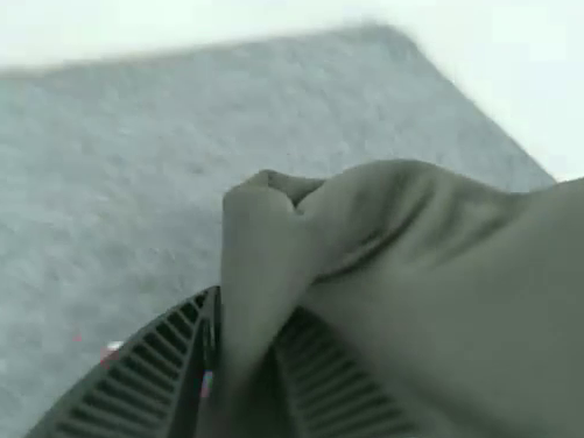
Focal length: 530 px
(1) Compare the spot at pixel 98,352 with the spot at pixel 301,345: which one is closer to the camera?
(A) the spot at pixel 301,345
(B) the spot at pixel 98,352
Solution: (A)
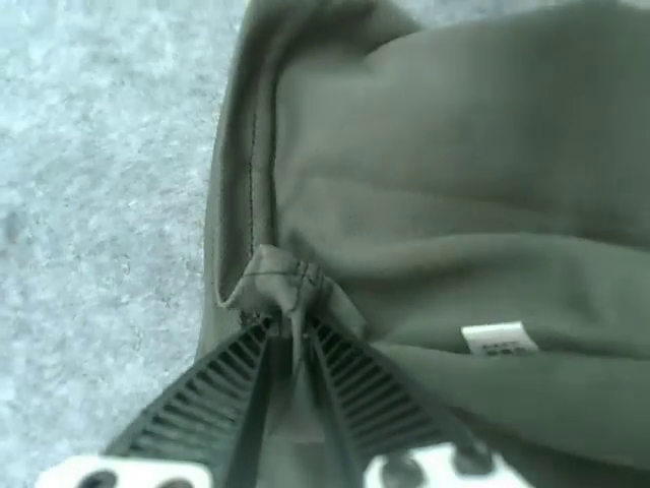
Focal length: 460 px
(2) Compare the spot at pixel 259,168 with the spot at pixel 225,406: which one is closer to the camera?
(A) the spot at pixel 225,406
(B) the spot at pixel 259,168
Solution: (A)
